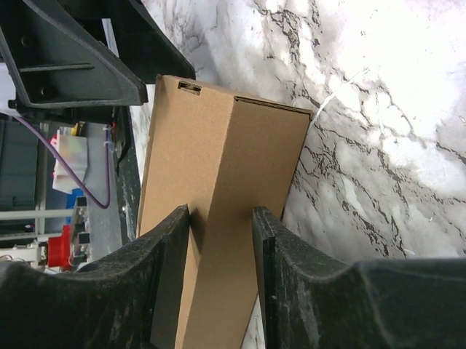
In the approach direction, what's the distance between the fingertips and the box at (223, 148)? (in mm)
9
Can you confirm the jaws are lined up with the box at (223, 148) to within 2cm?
No.
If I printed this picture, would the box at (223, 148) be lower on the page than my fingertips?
No.
